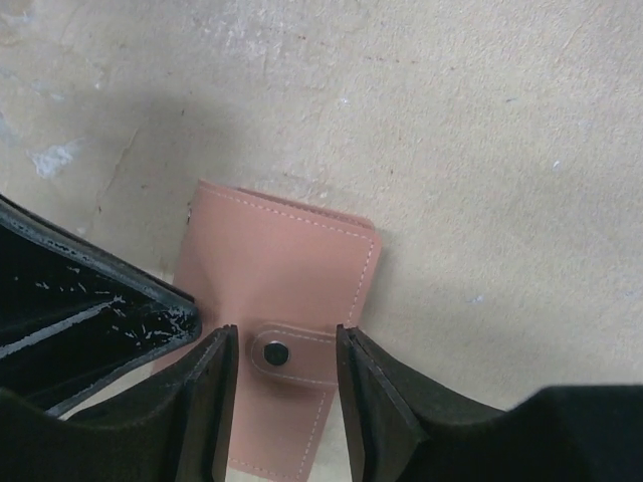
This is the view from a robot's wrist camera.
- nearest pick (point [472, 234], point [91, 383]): Point [91, 383]
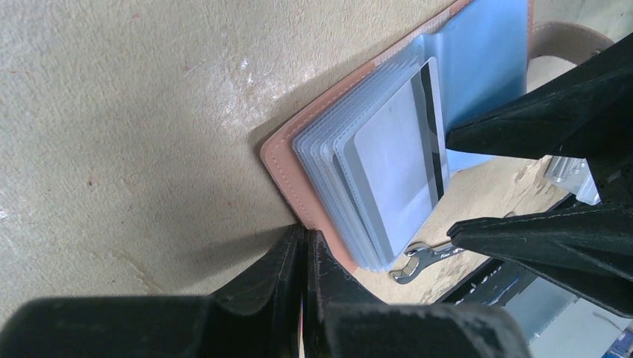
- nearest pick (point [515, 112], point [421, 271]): Point [515, 112]
